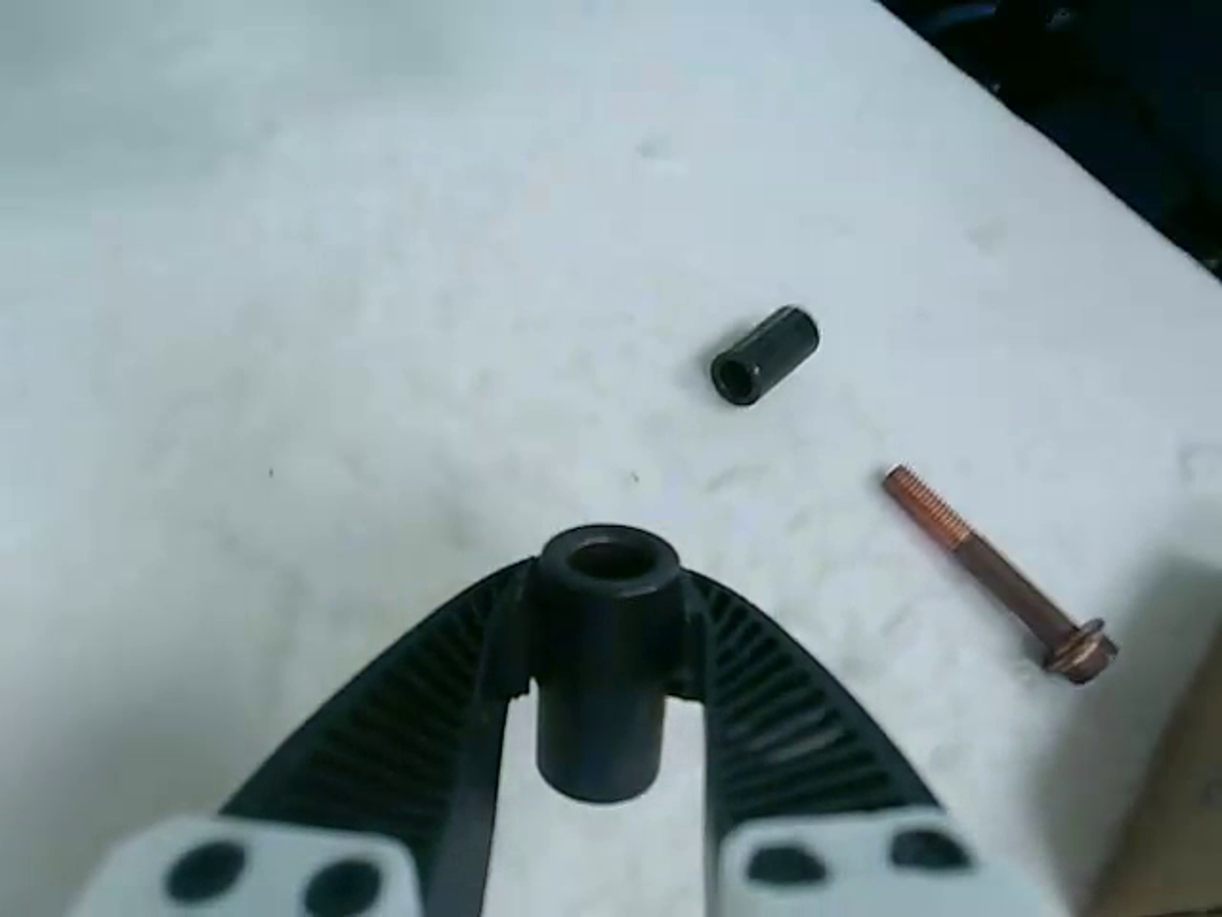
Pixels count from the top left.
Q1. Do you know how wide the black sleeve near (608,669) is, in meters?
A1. It's about 0.022 m across.

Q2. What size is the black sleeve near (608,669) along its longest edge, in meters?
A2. About 0.042 m.

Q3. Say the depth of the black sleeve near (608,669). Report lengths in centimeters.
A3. 12.1 cm or so.

